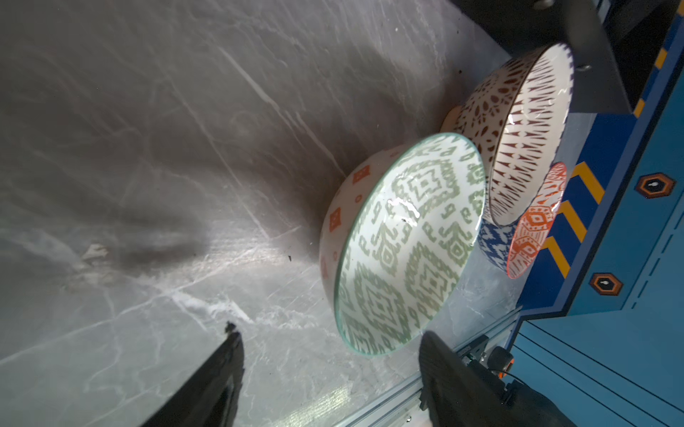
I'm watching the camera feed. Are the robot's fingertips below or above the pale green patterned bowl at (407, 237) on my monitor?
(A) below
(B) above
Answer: A
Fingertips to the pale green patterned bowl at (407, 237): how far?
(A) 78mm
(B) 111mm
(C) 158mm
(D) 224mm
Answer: B
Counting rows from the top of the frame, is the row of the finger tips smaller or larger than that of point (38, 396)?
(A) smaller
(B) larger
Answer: A
